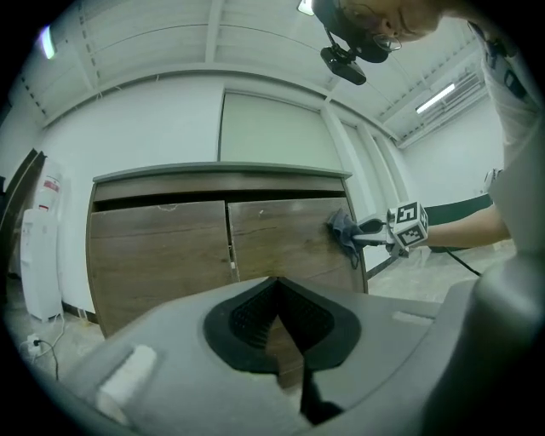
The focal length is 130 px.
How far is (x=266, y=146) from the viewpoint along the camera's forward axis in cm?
121.1

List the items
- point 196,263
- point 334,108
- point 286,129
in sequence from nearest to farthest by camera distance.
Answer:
point 196,263, point 286,129, point 334,108

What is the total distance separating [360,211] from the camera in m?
1.288

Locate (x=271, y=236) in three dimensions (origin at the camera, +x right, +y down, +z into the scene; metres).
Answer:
(-0.004, 0.045, 0.273)

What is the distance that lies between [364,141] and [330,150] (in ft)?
3.501

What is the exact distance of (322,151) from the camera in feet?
4.679

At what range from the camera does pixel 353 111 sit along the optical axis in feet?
5.594

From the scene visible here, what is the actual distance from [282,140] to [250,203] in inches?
50.60

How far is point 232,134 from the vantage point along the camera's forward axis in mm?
1138

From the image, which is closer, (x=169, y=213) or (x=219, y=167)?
(x=169, y=213)

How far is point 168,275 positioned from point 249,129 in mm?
1436

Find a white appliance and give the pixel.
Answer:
[38,256]

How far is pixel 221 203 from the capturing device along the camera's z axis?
25.8 centimetres

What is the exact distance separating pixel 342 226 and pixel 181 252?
0.379 metres

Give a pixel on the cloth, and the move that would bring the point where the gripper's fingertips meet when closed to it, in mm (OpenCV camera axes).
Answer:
(345, 232), offset (187, -8, 209)

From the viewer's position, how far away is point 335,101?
1575 millimetres

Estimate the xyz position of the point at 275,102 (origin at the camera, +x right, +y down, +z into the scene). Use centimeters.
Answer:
(3.3, -153.4, 141.3)

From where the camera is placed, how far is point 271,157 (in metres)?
1.199

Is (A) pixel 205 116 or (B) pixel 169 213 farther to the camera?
(A) pixel 205 116
